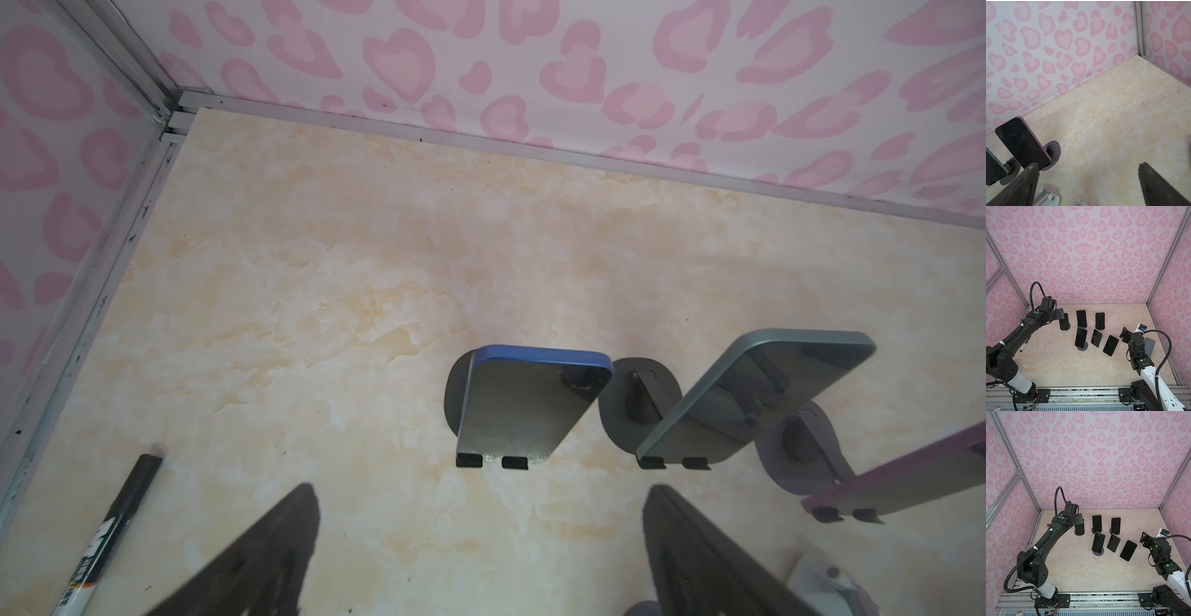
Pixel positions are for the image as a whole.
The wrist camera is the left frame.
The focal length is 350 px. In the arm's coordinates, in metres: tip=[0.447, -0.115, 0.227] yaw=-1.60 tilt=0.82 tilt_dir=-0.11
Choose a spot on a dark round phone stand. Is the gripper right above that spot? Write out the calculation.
Dark round phone stand: pixel (454, 394)
Where the gripper would land: (455, 464)
Offset right in the image ≈ -0.003 m
Offset up in the image ≈ 0.054 m
Image right, in the arm's axes = (cos(yaw), sin(yaw)) = (cos(-1.60), sin(-1.60)) = (-0.029, -1.000)
Image up, in the arm's axes = (-sin(yaw), cos(yaw)) = (1.000, -0.029)
Move = offset right * image right + offset up * image up = -0.003 * (-0.029, -1.000) + 0.054 * (1.000, -0.029) = (0.054, 0.001) m
Target = tip + move = (0.447, -0.115) + (0.054, 0.001) = (0.501, -0.114) m
Distance to move = sqrt(0.054^2 + 0.001^2) = 0.054 m
Lined up (within 0.02 m)? 0.054 >= 0.02, so no
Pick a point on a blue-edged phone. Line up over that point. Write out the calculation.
Blue-edged phone: pixel (525, 406)
Where the gripper would land: (455, 464)
Offset right in the image ≈ 0.035 m
Offset up in the image ≈ 0.033 m
Image right, in the arm's axes = (cos(yaw), sin(yaw)) = (cos(-1.60), sin(-1.60)) = (-0.029, -1.000)
Image up, in the arm's axes = (-sin(yaw), cos(yaw)) = (1.000, -0.029)
Move = offset right * image right + offset up * image up = 0.035 * (-0.029, -1.000) + 0.033 * (1.000, -0.029) = (0.032, -0.036) m
Target = tip + move = (0.447, -0.115) + (0.032, -0.036) = (0.479, -0.151) m
Distance to move = sqrt(0.032^2 + (-0.036)^2) = 0.048 m
Already lined up (within 0.02 m)? 0.048 >= 0.02, so no
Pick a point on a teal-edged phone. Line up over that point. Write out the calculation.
Teal-edged phone: pixel (748, 394)
Where the gripper would land: (455, 464)
Offset right in the image ≈ 0.165 m
Offset up in the image ≈ 0.039 m
Image right, in the arm's axes = (cos(yaw), sin(yaw)) = (cos(-1.60), sin(-1.60)) = (-0.029, -1.000)
Image up, in the arm's axes = (-sin(yaw), cos(yaw)) = (1.000, -0.029)
Move = offset right * image right + offset up * image up = 0.165 * (-0.029, -1.000) + 0.039 * (1.000, -0.029) = (0.034, -0.166) m
Target = tip + move = (0.447, -0.115) + (0.034, -0.166) = (0.481, -0.281) m
Distance to move = sqrt(0.034^2 + (-0.166)^2) = 0.169 m
Already lined up (within 0.02 m)? 0.169 >= 0.02, so no
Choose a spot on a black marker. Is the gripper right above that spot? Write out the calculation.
Black marker: pixel (114, 533)
Where the gripper would land: (455, 464)
Offset right in the image ≈ -0.252 m
Offset up in the image ≈ -0.041 m
Image right, in the arm's axes = (cos(yaw), sin(yaw)) = (cos(-1.60), sin(-1.60)) = (-0.029, -1.000)
Image up, in the arm's axes = (-sin(yaw), cos(yaw)) = (1.000, -0.029)
Move = offset right * image right + offset up * image up = -0.252 * (-0.029, -1.000) + (-0.041) * (1.000, -0.029) = (-0.034, 0.253) m
Target = tip + move = (0.447, -0.115) + (-0.034, 0.253) = (0.413, 0.138) m
Distance to move = sqrt((-0.034)^2 + 0.253^2) = 0.255 m
Lined up (within 0.02 m)? 0.255 >= 0.02, so no
